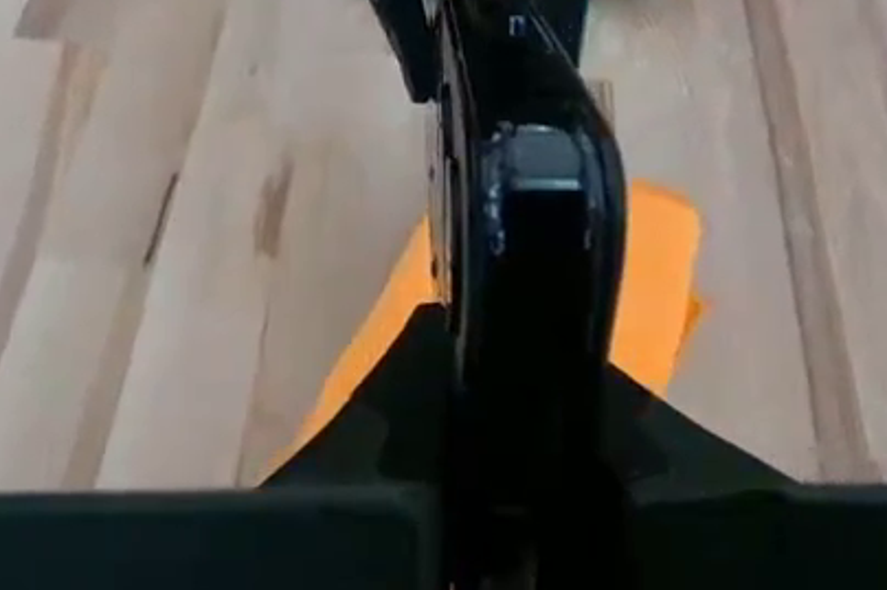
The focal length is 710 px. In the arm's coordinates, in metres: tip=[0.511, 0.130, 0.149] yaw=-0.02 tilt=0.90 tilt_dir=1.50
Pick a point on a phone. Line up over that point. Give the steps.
Phone: at (521, 196)
Where the gripper would land: (488, 340)
Gap right in the picture: about -0.006 m, after correcting for the viewing angle (in raw pixels, the point is right of the landing spot)
Gap up in the picture: about -0.010 m, after correcting for the viewing angle (in raw pixels, the point is above the landing spot)
Picture right, in the arm's axes = (cos(yaw), sin(yaw)) = (cos(-0.02), sin(-0.02)) = (1.000, -0.020)
Picture up, in the arm's axes = (-sin(yaw), cos(yaw)) = (0.020, 1.000)
Move = gap right * picture right + gap up * picture up = -0.006 * (1.000, -0.020) + (-0.010) * (0.020, 1.000) = (-0.006, -0.010) m
Goal = tip + move = (0.511, 0.130) + (-0.006, -0.010) = (0.505, 0.120) m
Distance to move = sqrt((-0.006)^2 + (-0.010)^2) = 0.012 m
Lined up already (within 0.02 m)? 0.012 < 0.02, so yes
